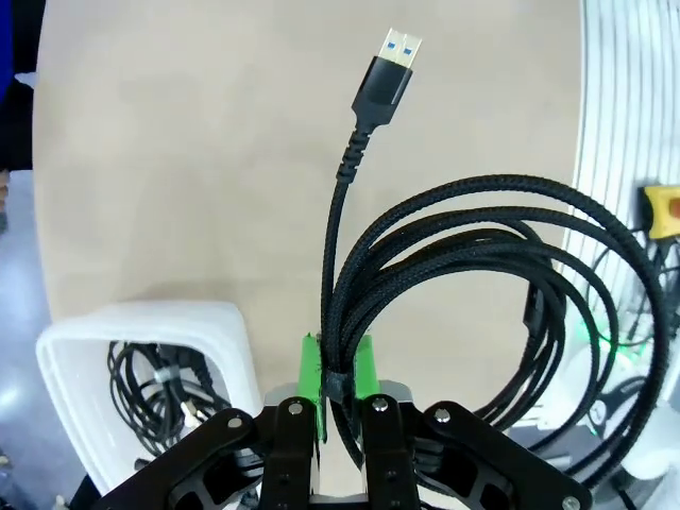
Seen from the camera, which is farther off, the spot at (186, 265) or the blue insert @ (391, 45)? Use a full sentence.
Of the spot at (186, 265) and the blue insert @ (391, 45), the more distant from the viewpoint is the spot at (186, 265).
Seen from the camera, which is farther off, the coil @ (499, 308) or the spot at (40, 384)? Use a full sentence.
Of the coil @ (499, 308) and the spot at (40, 384), the more distant from the viewpoint is the spot at (40, 384).
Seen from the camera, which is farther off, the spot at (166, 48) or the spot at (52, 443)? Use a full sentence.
Of the spot at (166, 48) and the spot at (52, 443), the more distant from the viewpoint is the spot at (52, 443).
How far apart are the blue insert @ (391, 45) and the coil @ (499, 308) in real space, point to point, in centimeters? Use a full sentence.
The distance of the blue insert @ (391, 45) from the coil @ (499, 308) is about 33.4 cm.
